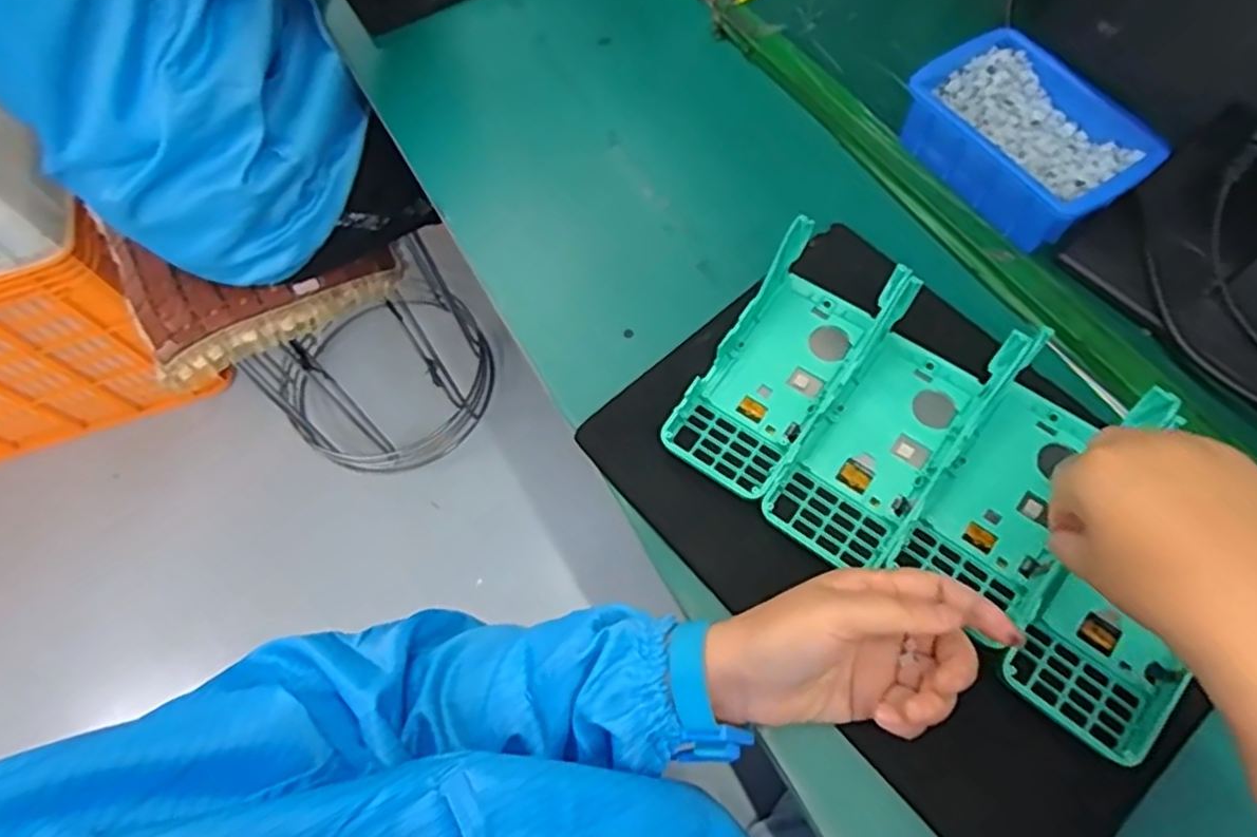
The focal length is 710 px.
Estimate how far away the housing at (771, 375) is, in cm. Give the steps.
Edges: (906, 268), (756, 500)
Actual size ≈ 17.0 cm
Size in the image = √((906 - 756)² + (500 - 268)²) = 276 px
Distance from the camera = focal length × actual size / size in the image = 710 × 17.0 / 276 = 43.7 cm
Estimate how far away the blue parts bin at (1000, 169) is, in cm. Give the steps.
Edges: (934, 58), (1108, 203)
Actual size ≈ 15.7 cm
Size in the image = √((1108 - 934)² + (203 - 58)²) = 226 px
Distance from the camera = focal length × actual size / size in the image = 710 × 15.7 / 226 = 49.3 cm
